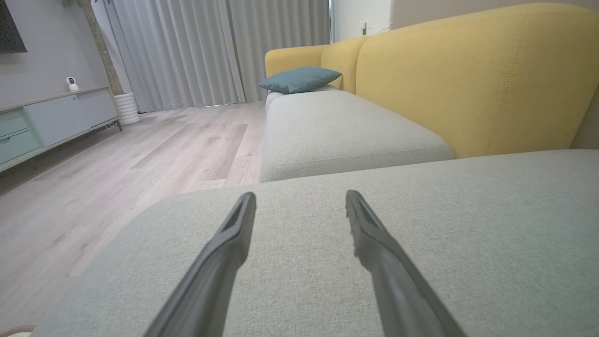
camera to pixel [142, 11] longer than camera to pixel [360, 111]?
Yes.
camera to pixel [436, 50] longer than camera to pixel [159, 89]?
No.
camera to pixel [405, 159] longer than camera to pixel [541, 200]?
Yes.
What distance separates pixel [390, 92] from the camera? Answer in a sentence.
It's 1077 mm away.
